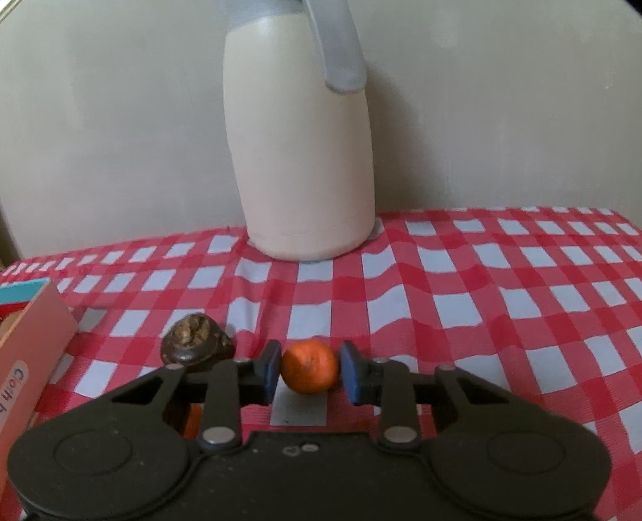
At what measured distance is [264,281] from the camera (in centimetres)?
24.4

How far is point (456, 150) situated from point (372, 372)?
0.32 meters

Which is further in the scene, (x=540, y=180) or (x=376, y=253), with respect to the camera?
(x=540, y=180)

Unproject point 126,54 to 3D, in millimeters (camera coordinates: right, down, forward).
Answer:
(-243, -268, 267)

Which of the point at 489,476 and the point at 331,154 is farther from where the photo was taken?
the point at 331,154

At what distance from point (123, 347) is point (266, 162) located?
17.8 cm

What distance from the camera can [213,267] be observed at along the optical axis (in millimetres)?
275

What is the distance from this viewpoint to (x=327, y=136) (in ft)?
0.70

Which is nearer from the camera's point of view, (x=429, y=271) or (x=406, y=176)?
(x=429, y=271)

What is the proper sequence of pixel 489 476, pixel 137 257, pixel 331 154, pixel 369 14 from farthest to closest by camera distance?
pixel 137 257 > pixel 369 14 > pixel 331 154 > pixel 489 476

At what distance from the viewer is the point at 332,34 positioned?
141mm

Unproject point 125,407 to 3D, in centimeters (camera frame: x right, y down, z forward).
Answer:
(-4.7, 3.5, 5.7)

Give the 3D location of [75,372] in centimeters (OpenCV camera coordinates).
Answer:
(-18.7, 8.4, 16.7)

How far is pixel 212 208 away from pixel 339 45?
28.3 centimetres

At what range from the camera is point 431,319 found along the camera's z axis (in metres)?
0.19

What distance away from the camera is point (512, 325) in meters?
0.17

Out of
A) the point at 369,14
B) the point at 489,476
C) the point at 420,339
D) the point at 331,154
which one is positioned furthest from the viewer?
the point at 369,14

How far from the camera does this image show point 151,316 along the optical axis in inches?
8.74

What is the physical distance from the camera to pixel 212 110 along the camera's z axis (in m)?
0.31

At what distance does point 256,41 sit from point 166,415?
0.23 metres

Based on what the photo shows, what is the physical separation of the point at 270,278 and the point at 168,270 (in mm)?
116

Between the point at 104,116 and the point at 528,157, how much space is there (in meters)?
0.57

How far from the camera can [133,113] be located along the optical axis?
31.0 centimetres
